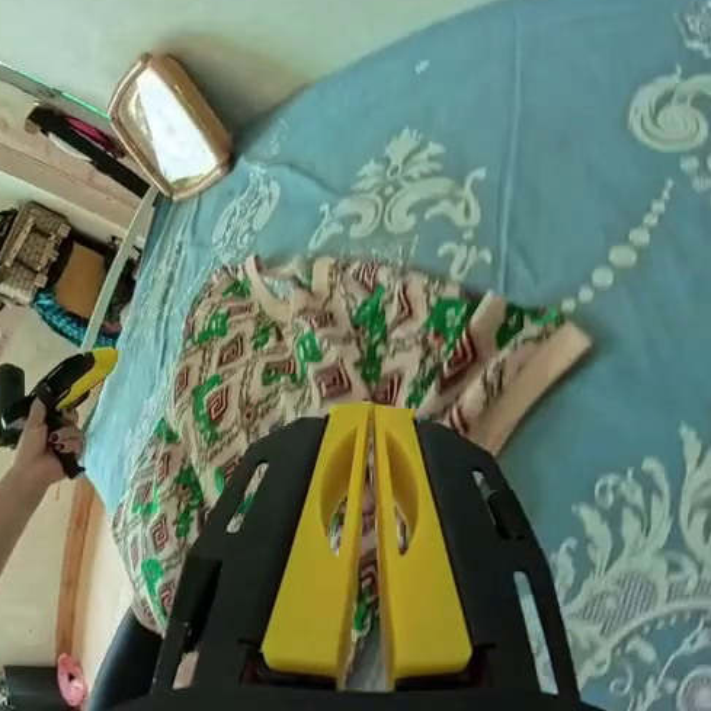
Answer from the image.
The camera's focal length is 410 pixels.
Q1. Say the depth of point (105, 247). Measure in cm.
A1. 245.5

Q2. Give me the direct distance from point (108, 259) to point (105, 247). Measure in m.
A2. 0.100

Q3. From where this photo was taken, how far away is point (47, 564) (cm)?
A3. 258.2

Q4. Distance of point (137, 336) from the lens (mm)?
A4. 1033

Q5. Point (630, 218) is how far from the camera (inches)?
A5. 10.5

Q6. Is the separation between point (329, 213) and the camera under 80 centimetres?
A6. yes

